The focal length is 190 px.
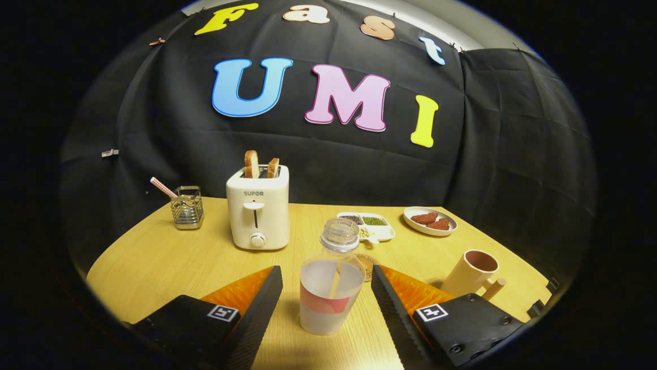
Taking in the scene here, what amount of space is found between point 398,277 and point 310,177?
2.093 ft

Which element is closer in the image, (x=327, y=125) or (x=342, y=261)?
(x=342, y=261)

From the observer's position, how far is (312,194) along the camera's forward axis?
2.460ft

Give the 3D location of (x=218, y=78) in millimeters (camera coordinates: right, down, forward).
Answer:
(-432, -486, 514)

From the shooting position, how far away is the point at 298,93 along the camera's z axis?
63.0cm

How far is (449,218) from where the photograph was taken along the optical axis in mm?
580

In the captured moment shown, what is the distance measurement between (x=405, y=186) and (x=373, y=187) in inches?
7.74

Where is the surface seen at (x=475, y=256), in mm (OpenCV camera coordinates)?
(275, 149, 241)

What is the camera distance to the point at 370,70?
0.684 metres

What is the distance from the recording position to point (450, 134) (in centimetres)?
91.0

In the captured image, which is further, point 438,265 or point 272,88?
point 272,88

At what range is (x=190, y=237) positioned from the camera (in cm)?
32.3

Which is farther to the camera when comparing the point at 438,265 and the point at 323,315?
the point at 438,265

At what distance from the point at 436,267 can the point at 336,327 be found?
302mm

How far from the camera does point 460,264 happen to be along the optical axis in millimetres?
221

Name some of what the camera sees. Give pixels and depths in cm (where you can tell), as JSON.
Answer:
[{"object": "round coaster", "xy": [369, 263]}, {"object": "wire holder", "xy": [187, 206]}, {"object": "clear plastic bottle", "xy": [331, 282]}, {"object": "divided snack dish", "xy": [373, 224], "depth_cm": 52.3}, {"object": "white toaster", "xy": [258, 213], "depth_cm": 31.2}, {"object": "beige cup", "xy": [471, 272], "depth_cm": 18.9}]

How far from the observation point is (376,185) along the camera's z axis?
2.707 ft

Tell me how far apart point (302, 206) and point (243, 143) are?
344 mm
